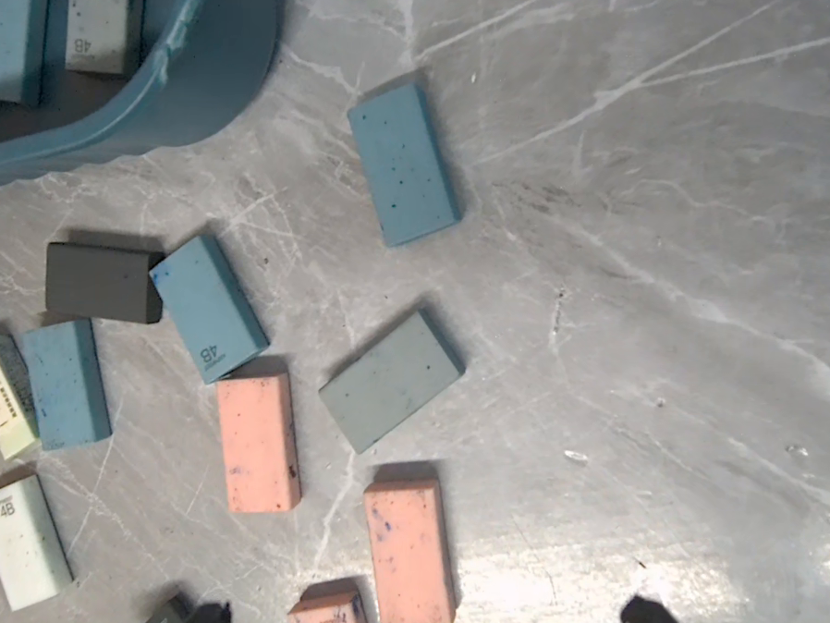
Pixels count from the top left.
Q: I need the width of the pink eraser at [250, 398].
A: 1.0 inches
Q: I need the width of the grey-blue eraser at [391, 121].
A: 1.0 inches
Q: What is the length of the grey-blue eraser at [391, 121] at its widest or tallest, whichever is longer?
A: 1.8 inches
